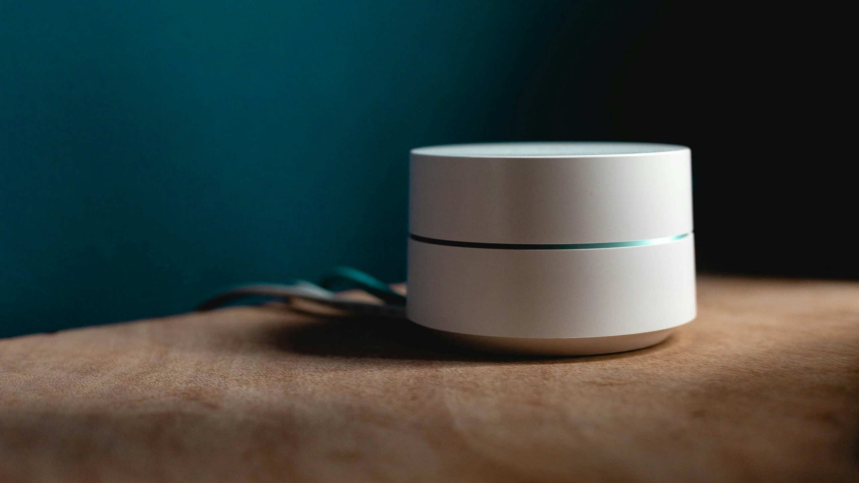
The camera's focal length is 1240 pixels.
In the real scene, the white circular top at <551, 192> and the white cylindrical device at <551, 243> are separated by 1.9 centimeters, point to point.
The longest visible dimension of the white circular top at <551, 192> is 10.3 centimeters.
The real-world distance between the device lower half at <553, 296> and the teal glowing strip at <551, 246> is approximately 1.8 centimeters.
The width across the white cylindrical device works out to 10.5 centimeters.
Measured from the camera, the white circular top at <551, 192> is 45.3 centimeters away.
